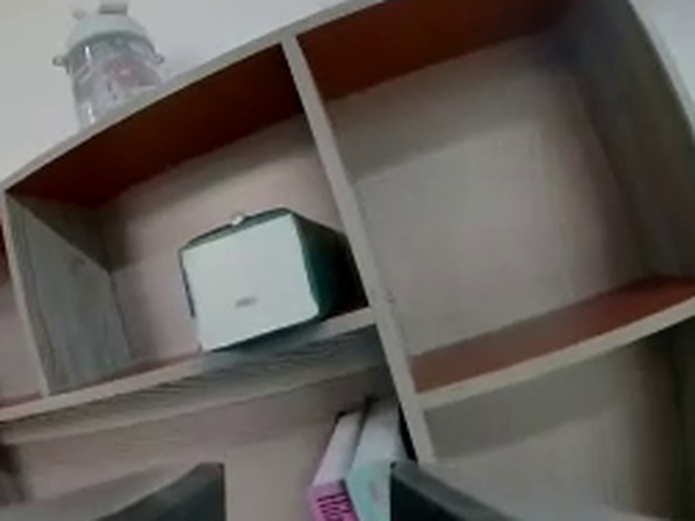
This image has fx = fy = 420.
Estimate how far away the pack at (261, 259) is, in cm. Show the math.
True size ≈ 7.8 cm
Opposite edges: (246, 217), (288, 334)
Size in pixels = √((288 - 246)² + (334 - 217)²) = 124 px
Depth = focal length × true size / size in pixels = 420 × 7.8 / 124 = 26.4 cm
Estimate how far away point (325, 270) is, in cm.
28.9
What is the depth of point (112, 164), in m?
0.39
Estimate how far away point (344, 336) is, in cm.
39.1
